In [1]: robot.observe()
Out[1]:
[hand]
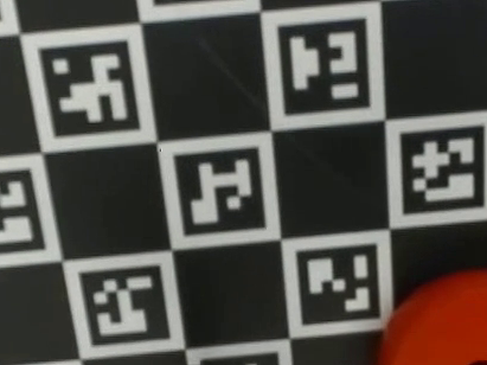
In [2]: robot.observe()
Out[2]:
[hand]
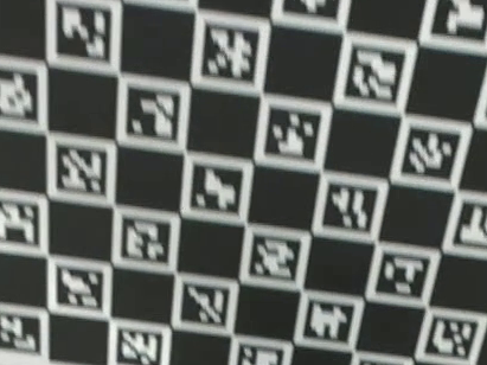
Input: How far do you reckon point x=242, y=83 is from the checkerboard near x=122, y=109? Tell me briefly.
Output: Around 3.5 centimetres, point to point.
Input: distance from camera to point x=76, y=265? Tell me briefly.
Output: It's roughly 27.3 centimetres from the lens.
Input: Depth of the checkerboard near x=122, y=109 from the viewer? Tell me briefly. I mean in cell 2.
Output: Looks like 25.1 centimetres.
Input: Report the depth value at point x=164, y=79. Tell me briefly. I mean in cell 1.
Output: Looks like 15.1 centimetres.
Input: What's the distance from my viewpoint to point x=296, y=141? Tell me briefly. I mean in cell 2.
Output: Approximately 25.1 centimetres.
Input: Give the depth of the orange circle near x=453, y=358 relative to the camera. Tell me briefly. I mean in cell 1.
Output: That's 15.3 centimetres.
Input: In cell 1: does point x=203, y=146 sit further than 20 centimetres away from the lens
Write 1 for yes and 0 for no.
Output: 0
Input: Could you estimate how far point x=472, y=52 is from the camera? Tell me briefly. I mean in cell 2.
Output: Its depth is about 23.7 centimetres.
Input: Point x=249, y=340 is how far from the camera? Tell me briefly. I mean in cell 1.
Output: 16.3 centimetres, roughly.
